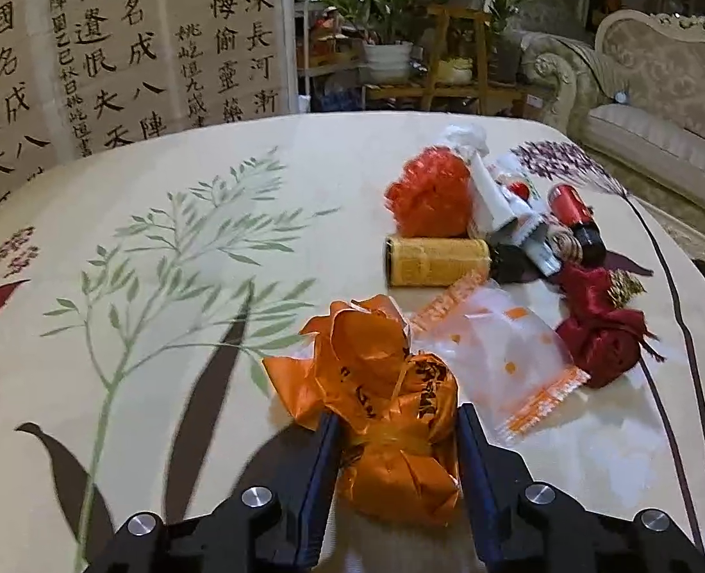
Report the point-to-point distance between the surface at (225, 529) and the surface at (463, 431). Tell me briefly. roughly 6.7 centimetres
Going by depth from the camera, is the surface at (604, 113) the nearer one relative to the surface at (457, 223)? No
how far away is the surface at (454, 525) from the camera in this shot
Tell me briefly. The camera is 11.0 centimetres from the surface at (454, 525).
Give the depth of the surface at (639, 505) relative to the camera. Tell me briefly. Looks like 10.2 centimetres.
Which is further off, the surface at (463, 431) or the surface at (225, 529)? Tell me briefly. The surface at (463, 431) is farther.
From the surface at (604, 113), how far is the surface at (639, 505)? Tell me briefly. That's roughly 163.3 centimetres.
